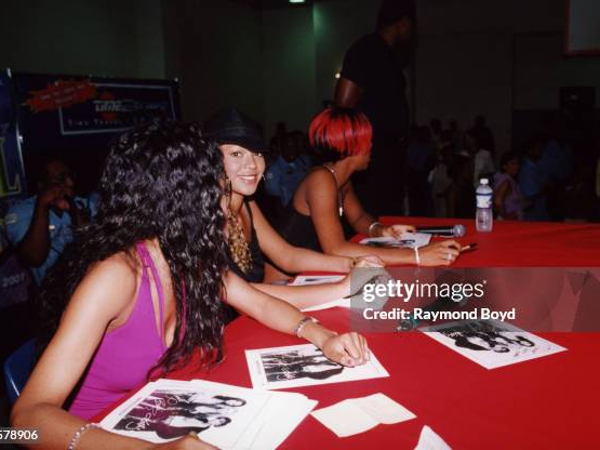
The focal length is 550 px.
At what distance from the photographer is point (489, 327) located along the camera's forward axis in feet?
4.56

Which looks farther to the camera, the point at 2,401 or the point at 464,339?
the point at 2,401

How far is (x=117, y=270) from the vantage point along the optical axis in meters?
1.05

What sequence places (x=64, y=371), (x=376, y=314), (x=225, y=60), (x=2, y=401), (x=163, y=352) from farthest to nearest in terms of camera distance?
(x=225, y=60), (x=2, y=401), (x=376, y=314), (x=163, y=352), (x=64, y=371)

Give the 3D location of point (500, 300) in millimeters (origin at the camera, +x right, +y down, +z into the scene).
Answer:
(580, 218, 1598)

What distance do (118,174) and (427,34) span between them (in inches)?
353

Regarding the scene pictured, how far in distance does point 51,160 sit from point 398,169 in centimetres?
206

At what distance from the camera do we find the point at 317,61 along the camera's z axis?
936cm

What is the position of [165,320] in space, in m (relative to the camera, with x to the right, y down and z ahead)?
(-0.31, 0.22, 1.26)

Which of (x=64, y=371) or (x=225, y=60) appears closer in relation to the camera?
(x=64, y=371)

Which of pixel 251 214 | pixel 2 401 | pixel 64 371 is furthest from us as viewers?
pixel 2 401

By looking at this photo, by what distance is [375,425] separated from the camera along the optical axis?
3.17ft

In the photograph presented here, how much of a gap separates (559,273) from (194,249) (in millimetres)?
1292

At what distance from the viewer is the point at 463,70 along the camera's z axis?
9.20 m

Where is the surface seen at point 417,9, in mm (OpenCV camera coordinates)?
(1957, -3584, 9136)

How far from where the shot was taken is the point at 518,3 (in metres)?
8.73

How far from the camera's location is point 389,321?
146cm

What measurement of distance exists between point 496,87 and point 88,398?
362 inches

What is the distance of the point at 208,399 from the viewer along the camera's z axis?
1061mm

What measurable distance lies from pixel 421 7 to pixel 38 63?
6.34m

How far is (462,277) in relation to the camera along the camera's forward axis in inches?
72.5

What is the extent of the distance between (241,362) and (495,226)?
187 centimetres

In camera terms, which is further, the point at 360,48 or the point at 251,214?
the point at 360,48
